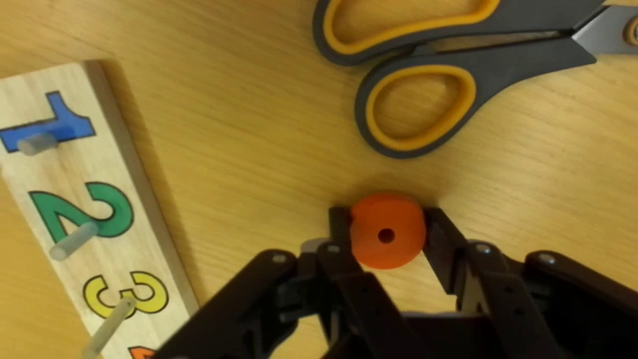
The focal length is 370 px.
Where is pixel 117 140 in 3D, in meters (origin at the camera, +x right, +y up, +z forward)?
(-0.082, 0.017, 0.149)

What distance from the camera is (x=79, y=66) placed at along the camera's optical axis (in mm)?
136

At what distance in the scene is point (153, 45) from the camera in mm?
144

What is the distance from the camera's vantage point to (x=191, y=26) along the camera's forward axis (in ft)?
0.462

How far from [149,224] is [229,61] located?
0.079 metres

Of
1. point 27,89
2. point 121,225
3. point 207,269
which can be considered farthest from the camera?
point 207,269

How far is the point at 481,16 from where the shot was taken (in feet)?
0.424

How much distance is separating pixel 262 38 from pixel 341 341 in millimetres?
112

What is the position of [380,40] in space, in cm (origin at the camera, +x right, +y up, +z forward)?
(2.2, 5.1, 13.2)

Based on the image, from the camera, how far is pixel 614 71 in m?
0.144

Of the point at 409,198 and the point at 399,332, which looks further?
the point at 409,198

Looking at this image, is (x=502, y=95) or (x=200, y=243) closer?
(x=502, y=95)

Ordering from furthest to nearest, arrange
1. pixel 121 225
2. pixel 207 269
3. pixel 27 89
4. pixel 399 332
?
pixel 207 269 > pixel 121 225 > pixel 27 89 > pixel 399 332

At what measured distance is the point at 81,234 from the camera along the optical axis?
6.00 inches

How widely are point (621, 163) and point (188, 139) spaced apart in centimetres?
18.8

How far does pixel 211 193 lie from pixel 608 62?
0.172m

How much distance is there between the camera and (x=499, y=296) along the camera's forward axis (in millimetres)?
94

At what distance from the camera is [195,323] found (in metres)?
0.090

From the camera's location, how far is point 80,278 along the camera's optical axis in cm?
17.1

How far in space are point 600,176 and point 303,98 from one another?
0.441 ft

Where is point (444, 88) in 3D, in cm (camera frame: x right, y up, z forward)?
(5.0, 3.8, 14.7)
